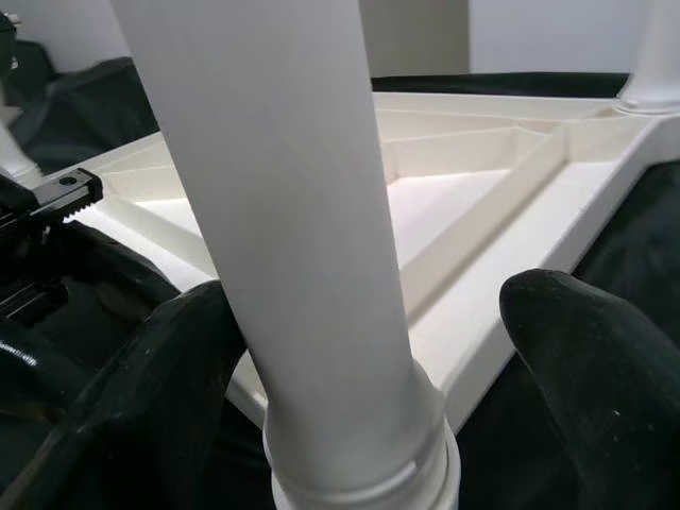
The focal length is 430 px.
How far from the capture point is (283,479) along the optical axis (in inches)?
3.64

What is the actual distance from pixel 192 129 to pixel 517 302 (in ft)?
0.240

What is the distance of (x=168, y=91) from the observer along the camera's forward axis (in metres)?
0.064

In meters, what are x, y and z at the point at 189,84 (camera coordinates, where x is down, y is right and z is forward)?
(-0.024, -0.022, 0.063)

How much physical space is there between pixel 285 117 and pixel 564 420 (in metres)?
0.071

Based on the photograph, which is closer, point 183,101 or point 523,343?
point 183,101

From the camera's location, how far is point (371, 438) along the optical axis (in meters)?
0.084

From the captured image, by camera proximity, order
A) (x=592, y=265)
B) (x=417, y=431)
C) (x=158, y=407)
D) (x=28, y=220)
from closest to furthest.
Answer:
(x=158, y=407) < (x=417, y=431) < (x=28, y=220) < (x=592, y=265)

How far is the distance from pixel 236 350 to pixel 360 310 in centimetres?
2.6

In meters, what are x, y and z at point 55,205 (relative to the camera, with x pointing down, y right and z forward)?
(-0.017, -0.112, 0.167)

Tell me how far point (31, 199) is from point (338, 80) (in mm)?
151

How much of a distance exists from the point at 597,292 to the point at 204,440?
0.074m

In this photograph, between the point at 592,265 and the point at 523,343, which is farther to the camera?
the point at 592,265

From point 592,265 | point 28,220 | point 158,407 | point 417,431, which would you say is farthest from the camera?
point 592,265

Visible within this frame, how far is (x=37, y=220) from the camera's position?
161 mm

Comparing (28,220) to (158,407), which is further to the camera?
(28,220)

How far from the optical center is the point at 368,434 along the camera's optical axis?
0.274 feet

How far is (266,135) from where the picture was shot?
0.063 metres

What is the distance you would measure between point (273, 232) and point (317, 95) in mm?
22

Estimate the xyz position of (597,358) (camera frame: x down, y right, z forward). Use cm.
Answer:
(1.7, 4.1, 6.8)

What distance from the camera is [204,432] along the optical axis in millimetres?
71

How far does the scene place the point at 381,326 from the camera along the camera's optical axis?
0.078 m

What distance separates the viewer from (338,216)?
6.8cm
